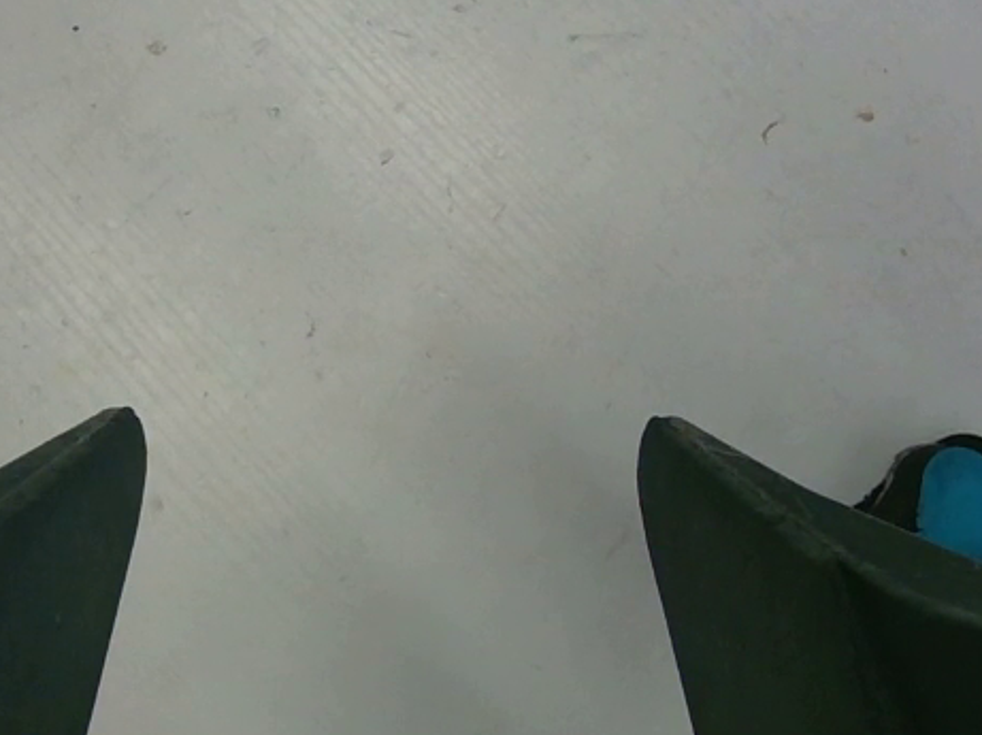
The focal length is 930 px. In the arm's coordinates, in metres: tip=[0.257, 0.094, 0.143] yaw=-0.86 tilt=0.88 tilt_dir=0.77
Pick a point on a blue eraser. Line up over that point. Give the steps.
Blue eraser: pixel (970, 499)
Where the gripper would land: (428, 384)
Offset right in the picture ≈ 0.152 m
Offset up in the picture ≈ -0.030 m
Picture right, in the arm's axes = (cos(yaw), sin(yaw)) = (cos(-0.86), sin(-0.86)) = (0.652, -0.758)
Picture up, in the arm's axes = (-sin(yaw), cos(yaw)) = (0.758, 0.652)
Move = offset right × picture right + offset up × picture up = 0.152 × (0.652, -0.758) + (-0.030) × (0.758, 0.652) = (0.076, -0.135) m
Goal = tip + move = (0.257, 0.094) + (0.076, -0.135) = (0.333, -0.041) m
Length of the move = √(0.076² + (-0.135)²) = 0.155 m
Lined up to begin with (within 0.02 m)? 0.155 ≥ 0.02, so no
